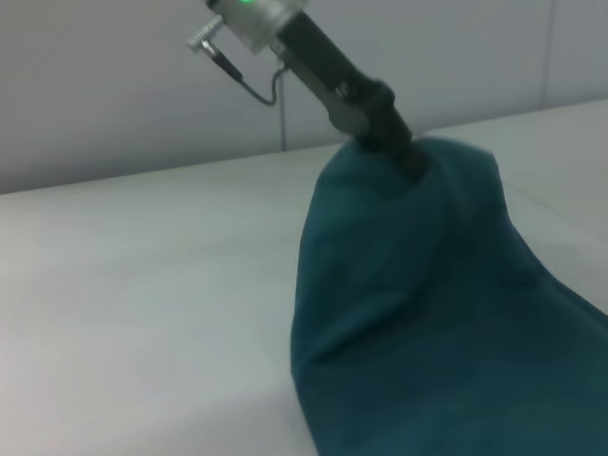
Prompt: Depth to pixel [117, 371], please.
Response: Somewhere near 52.4 centimeters.

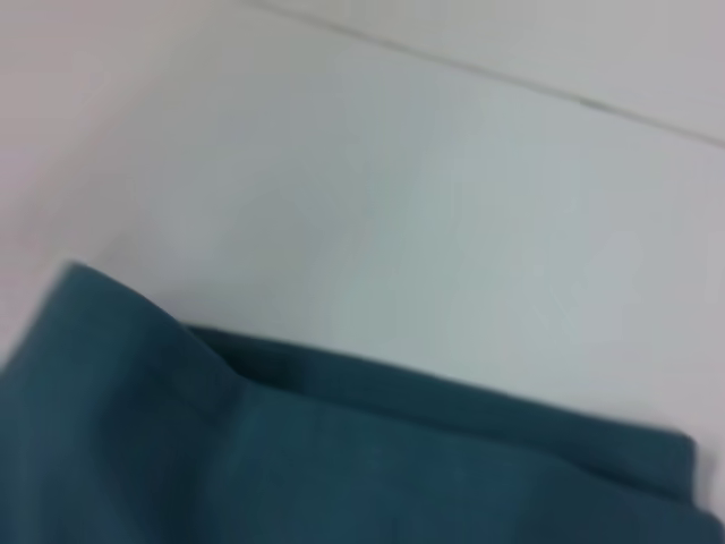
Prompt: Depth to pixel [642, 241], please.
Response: Somewhere near 28.9 centimeters.

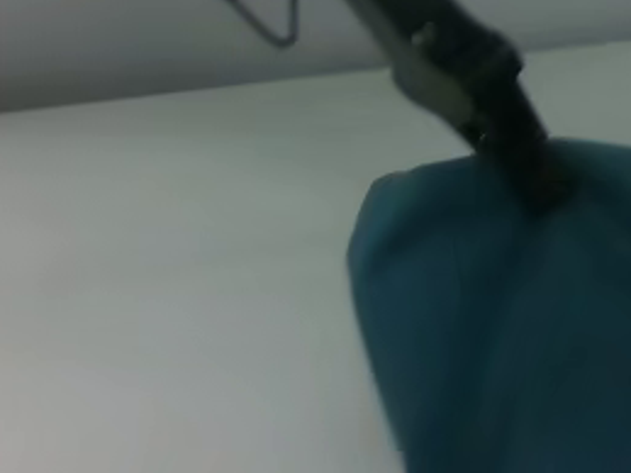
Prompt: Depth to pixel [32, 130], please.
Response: Somewhere near 84.9 centimeters.

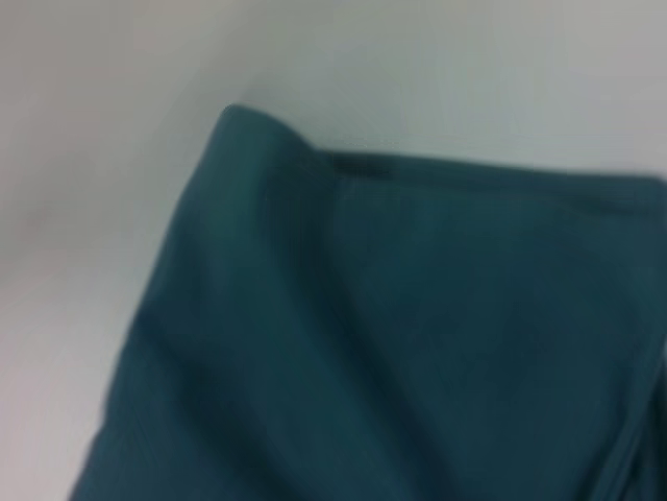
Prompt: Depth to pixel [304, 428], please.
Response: Somewhere near 29.8 centimeters.

